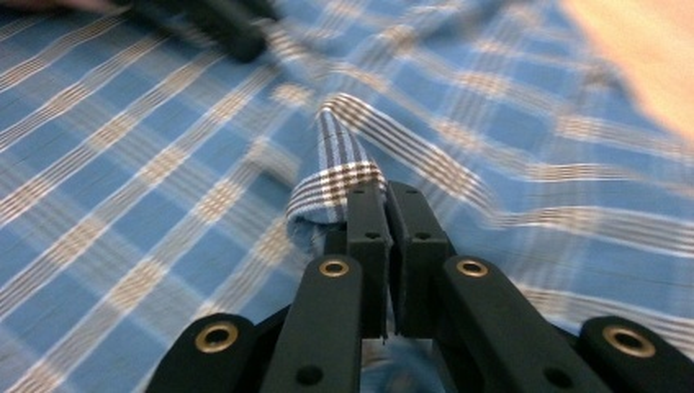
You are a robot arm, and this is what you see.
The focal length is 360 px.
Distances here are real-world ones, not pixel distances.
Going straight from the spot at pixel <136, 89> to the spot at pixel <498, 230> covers 192 mm.
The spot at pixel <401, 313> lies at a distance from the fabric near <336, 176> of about 57 mm.
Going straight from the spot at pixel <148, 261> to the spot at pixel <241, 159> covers 60 mm.
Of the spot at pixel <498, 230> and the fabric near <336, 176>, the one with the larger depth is the spot at pixel <498, 230>.
